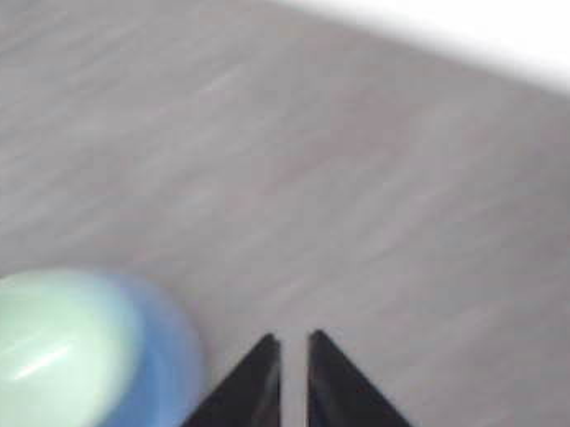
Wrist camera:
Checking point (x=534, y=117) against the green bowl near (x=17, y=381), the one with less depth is the green bowl near (x=17, y=381).
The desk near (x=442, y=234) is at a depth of 60.2 cm.
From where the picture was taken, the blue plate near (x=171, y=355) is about 50.7 cm away.
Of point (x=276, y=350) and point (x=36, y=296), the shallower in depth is point (x=276, y=350).
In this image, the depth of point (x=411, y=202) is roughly 63.0 cm.
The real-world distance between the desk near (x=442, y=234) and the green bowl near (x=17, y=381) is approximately 33.5 cm.
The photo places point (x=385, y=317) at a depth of 53.8 cm.
